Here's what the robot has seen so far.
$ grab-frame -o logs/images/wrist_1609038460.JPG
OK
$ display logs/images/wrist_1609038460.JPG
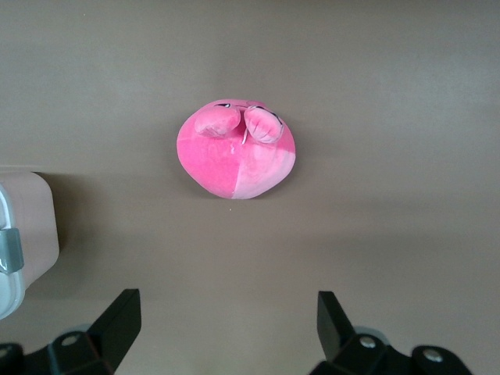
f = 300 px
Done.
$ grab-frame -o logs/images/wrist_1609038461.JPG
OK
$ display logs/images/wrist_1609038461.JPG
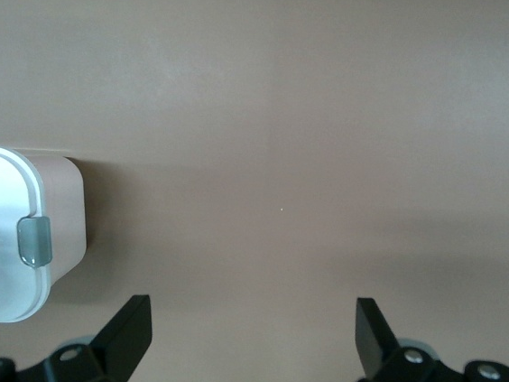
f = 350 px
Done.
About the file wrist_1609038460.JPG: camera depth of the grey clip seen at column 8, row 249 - 42.4 cm
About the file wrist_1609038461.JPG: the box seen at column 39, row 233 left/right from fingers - 29.2 cm to the left
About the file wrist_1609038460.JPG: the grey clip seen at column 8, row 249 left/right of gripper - left
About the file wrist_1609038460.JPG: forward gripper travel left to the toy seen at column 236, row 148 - 25.9 cm
